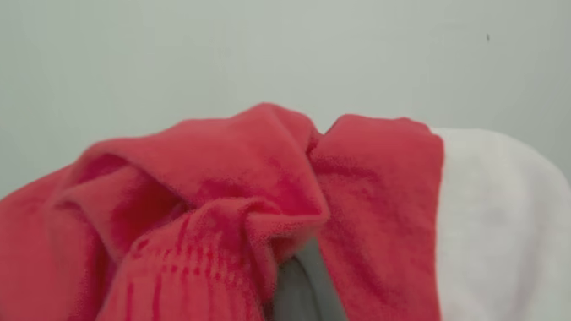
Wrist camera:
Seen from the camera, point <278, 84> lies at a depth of 24 inches.
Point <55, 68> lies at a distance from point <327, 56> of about 18 inches.
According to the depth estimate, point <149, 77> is 25 inches from the camera.
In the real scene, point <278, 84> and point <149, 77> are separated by 8 inches, point to point.
